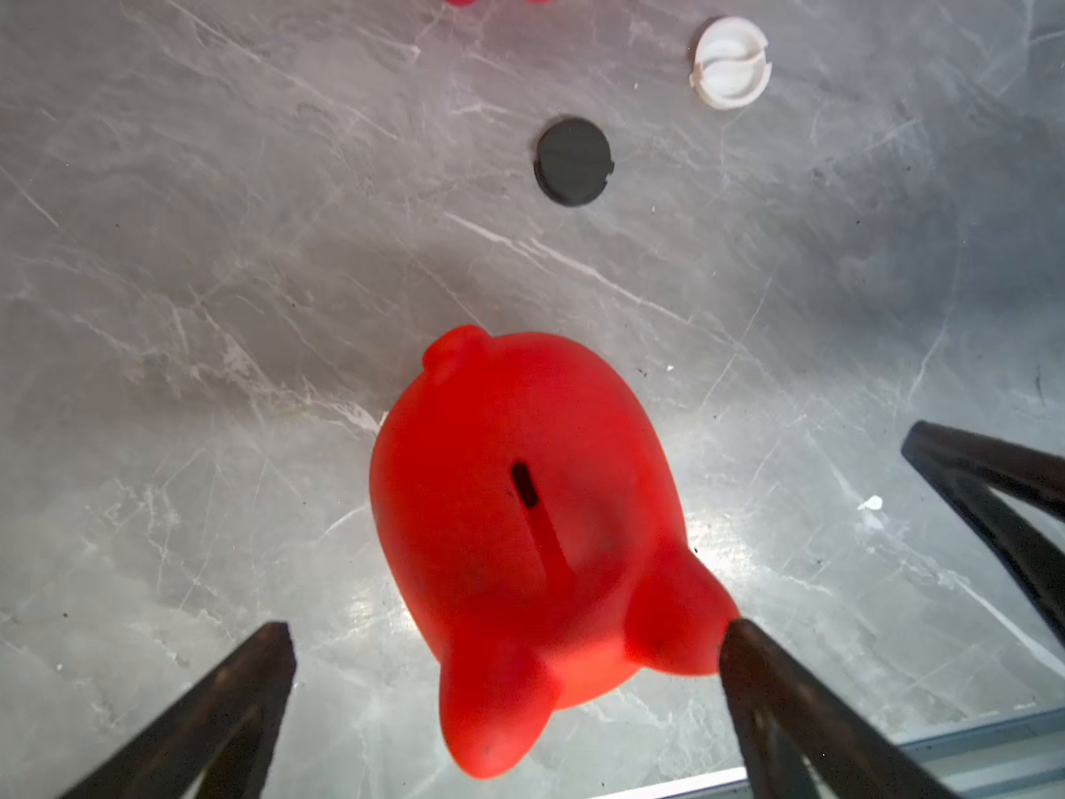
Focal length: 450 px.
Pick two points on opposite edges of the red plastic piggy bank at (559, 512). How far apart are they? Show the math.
Real size ~ 8.4 cm
Edge pixels: (399, 588), (666, 463)
Size in the image = sqrt((666 - 399)**2 + (588 - 463)**2) = 295 px
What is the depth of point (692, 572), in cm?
11.6
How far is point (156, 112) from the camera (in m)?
0.189
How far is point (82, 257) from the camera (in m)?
0.191
